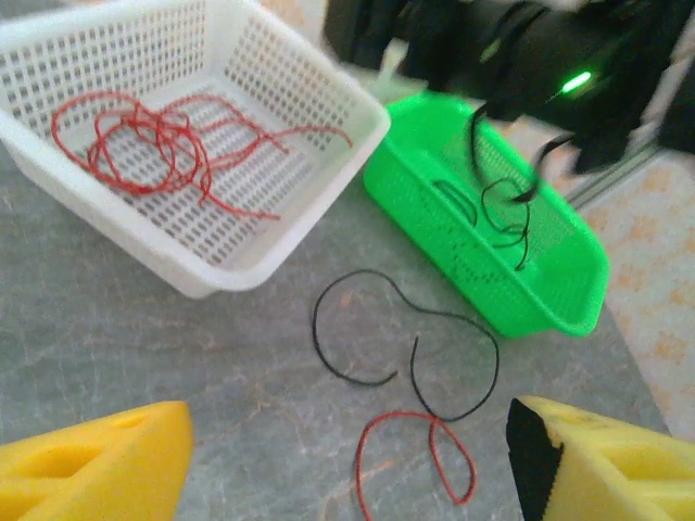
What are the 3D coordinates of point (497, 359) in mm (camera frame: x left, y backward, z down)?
(-196, -536, 124)

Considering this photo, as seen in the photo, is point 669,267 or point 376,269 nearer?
point 376,269

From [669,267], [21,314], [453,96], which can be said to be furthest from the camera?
[669,267]

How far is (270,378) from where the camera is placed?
0.380m

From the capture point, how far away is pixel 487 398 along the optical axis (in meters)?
0.471

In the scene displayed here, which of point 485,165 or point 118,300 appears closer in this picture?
point 118,300

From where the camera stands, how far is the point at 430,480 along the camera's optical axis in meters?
0.403

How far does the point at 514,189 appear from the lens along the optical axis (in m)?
0.680

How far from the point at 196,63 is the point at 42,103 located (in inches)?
8.36

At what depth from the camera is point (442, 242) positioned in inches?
21.21

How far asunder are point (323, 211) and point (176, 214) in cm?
15.0

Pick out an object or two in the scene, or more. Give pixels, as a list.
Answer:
- loose red cable (407, 414)
- loose black cable (314, 325)

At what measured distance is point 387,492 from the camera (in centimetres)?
37.7

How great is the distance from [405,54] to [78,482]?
25.4cm

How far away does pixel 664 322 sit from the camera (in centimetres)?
74.5

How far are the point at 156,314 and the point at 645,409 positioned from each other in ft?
2.331

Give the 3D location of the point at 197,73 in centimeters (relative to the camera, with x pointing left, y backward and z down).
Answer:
(18.2, -53.1, -23.6)

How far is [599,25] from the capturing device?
185 mm
